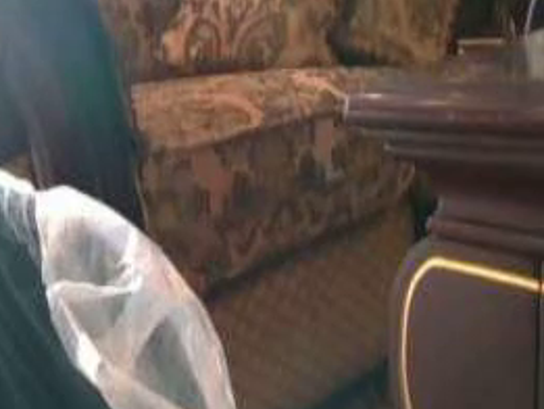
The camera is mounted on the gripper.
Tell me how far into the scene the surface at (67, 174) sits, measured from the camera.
around 778 mm
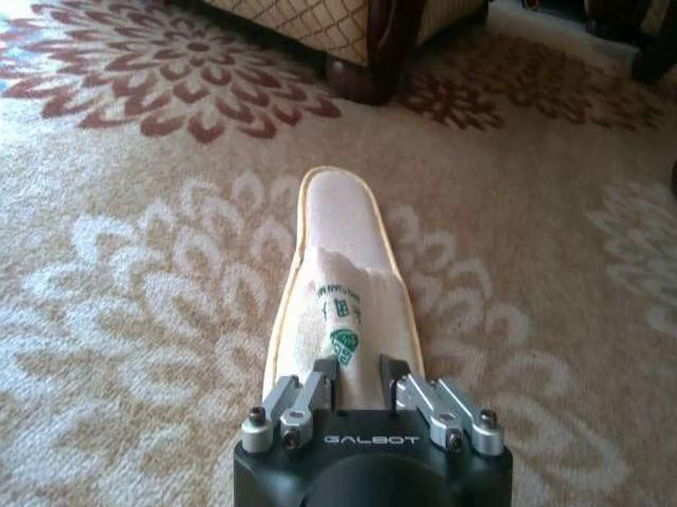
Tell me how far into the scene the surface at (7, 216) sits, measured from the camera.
around 296 mm
